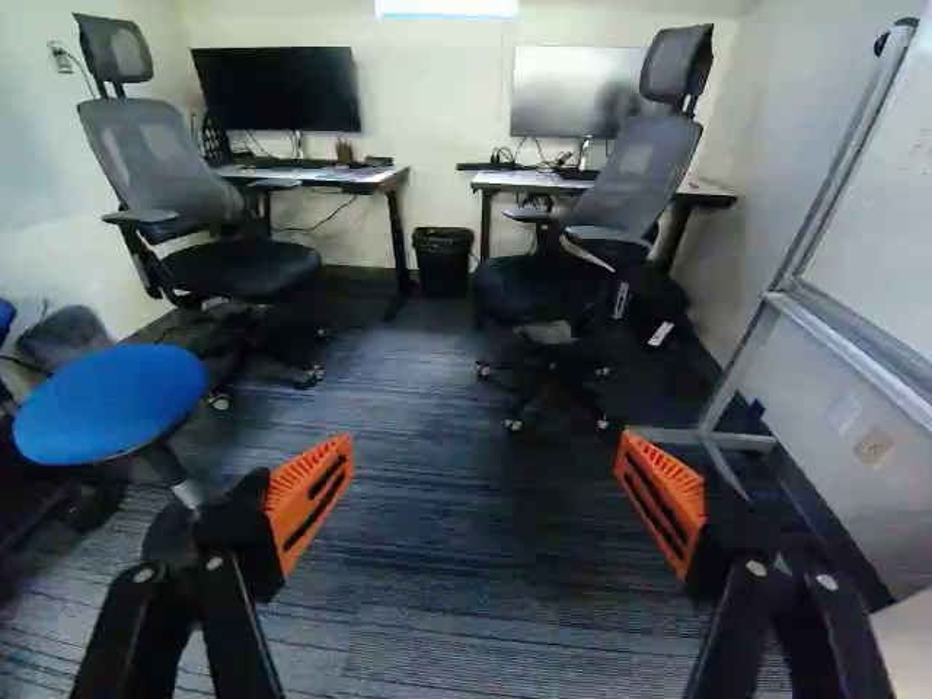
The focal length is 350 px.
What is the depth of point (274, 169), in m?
1.855
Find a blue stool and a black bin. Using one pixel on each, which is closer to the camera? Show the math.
Blue stool: pixel (114, 399), depth ≈ 66.1 cm
Black bin: pixel (441, 262), depth ≈ 215.8 cm
Compare the depths: 66.1 < 215.8
Closer to the camera: blue stool
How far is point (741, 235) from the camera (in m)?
1.551
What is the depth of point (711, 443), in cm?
121.7
